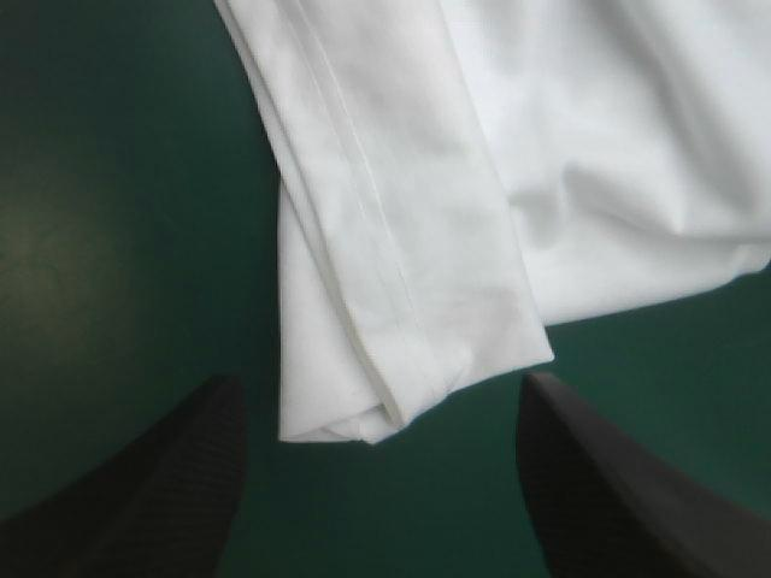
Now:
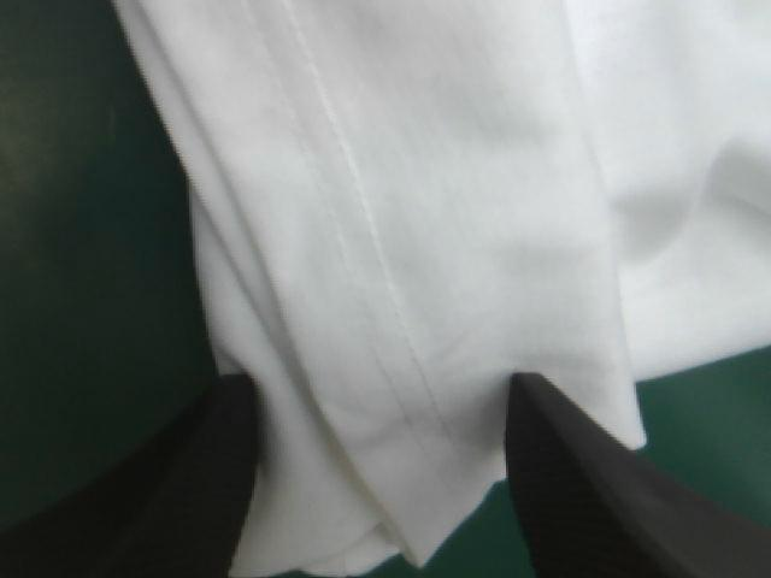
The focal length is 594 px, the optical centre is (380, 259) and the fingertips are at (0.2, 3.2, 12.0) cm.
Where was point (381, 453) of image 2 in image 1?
[380, 338]
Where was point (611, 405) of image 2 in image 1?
[524, 321]
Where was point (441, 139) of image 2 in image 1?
[413, 153]
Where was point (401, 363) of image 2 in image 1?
[393, 277]
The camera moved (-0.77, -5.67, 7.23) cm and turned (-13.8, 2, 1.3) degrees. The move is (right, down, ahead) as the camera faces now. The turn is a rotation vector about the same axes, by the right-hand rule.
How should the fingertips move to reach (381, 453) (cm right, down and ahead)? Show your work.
In image 1: (380, 338)
Lens distortion: small
With the camera's turn undone = (380, 338) rotated by (13.8, -2, -1.3) degrees = (359, 194)
Disparity in y = 194 - 453 = -259 px
Pixels from centre = 194 - 259 = -65 px
Depth = (focal length × move down - pixels from centre × move ahead) / disparity = (594 × (-5.67) - (-65) × 7.23) / (-259) = (-3367.98 - (-469.95)) / (-259) = -2898.03 / (-259) = 11.2 cm
Right of the camera = (x - centre x) × depth / focal length = (381 - 380) × 11.2 / 594 = 0.0 cm
Down from the camera = (y - centre y) × depth / focal length = (453 - 259) × 11.2 / 594 = 3.7 cm
Offset = (right, down, depth) - fingertips = (0.0, 3.7, 11.2) - (0.2, 3.2, 12.0) = (-0.2, 0.5, -0.8) cm
Between the fingers? yes
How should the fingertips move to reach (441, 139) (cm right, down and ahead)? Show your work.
In image 1: (413, 153)
Lens distortion: small
With the camera's turn undone = (413, 153) rotated by (13.8, -2, -1.3) degrees = (390, -5)
Disparity in y = -5 - 139 = -144 px
Pixels from centre = -5 - 259 = -264 px
Depth = (focal length × move down - pixels from centre × move ahead) / disparity = (594 × (-5.67) - (-264) × 7.23) / (-144) = (-3367.98 - (-1908.72)) / (-144) = -1459.26 / (-144) = 10.1 cm
Right of the camera = (x - centre x) × depth / focal length = (441 - 380) × 10.1 / 594 = 1.0 cm
Down from the camera = (y - centre y) × depth / focal length = (139 - 259) × 10.1 / 594 = -2.0 cm
Offset = (right, down, depth) - fingertips = (1.0, -2.0, 10.1) - (0.2, 3.2, 12.0) = (0.8, -5.2, -1.9) cm
Between the fingers? no
